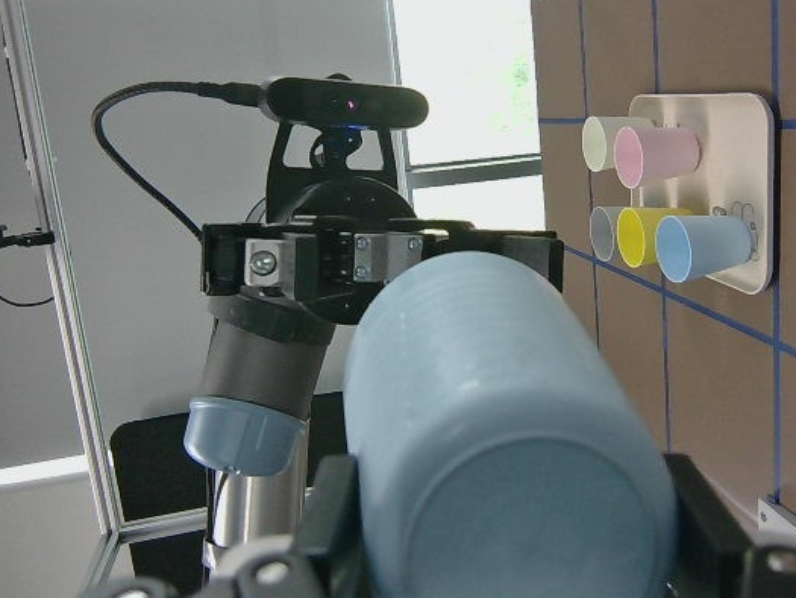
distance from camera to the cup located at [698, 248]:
758 millimetres.
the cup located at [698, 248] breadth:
66 millimetres.
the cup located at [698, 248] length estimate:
101 millimetres.
